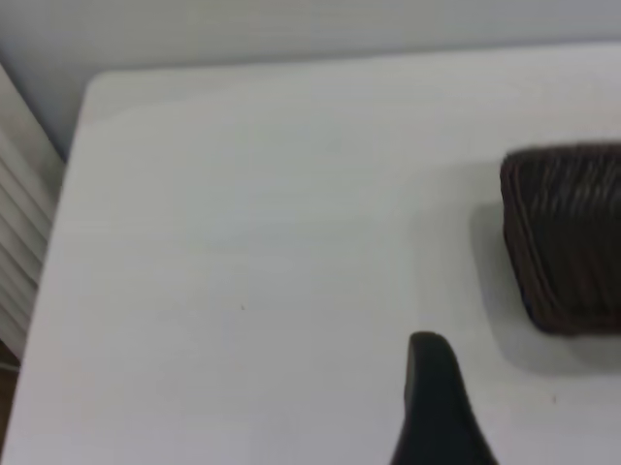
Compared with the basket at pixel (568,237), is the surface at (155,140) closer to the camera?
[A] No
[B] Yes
[A]
